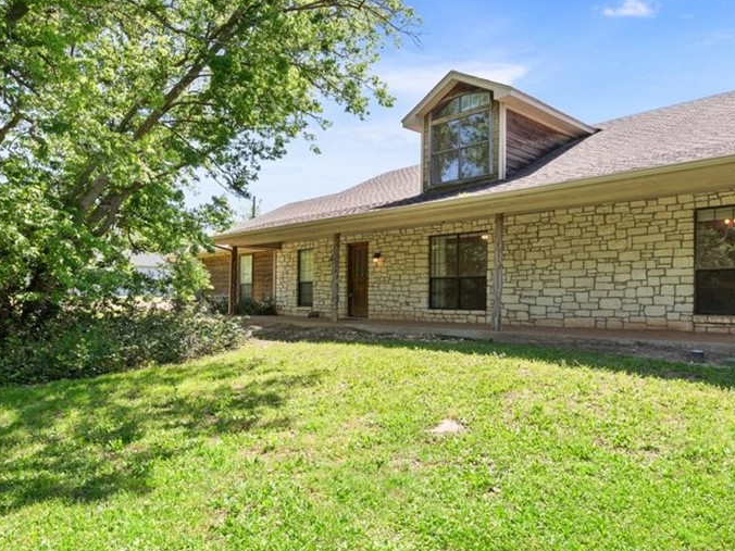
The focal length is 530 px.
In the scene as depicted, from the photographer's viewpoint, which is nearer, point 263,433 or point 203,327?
point 263,433

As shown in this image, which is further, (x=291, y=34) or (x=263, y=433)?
(x=291, y=34)

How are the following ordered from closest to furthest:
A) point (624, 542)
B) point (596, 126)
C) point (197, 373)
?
point (624, 542), point (197, 373), point (596, 126)

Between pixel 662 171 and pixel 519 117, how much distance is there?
5.00m

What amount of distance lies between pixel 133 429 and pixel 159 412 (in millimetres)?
533

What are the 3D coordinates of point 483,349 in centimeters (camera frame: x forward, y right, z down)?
(806, 181, 115)

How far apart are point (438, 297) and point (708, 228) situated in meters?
5.68

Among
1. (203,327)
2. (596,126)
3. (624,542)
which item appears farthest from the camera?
(596,126)

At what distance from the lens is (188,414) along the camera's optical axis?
17.7 feet

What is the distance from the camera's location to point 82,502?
360cm

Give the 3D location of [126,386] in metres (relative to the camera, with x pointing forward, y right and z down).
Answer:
(6.73, -2.94, 1.37)

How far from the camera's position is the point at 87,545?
9.97 ft

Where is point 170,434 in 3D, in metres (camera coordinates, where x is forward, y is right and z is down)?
(4.82, -1.74, 1.42)

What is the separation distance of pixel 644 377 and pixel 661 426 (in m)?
1.65

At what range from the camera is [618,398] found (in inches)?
191

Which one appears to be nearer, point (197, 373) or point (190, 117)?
point (197, 373)

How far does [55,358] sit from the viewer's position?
24.4 ft

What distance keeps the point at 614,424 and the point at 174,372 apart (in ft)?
18.8

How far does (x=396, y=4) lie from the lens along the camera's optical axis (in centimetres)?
984

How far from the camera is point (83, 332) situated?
829 cm

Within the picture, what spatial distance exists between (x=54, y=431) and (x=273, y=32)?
6917 mm

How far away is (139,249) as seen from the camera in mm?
10598

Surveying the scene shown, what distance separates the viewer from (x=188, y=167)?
10.8m
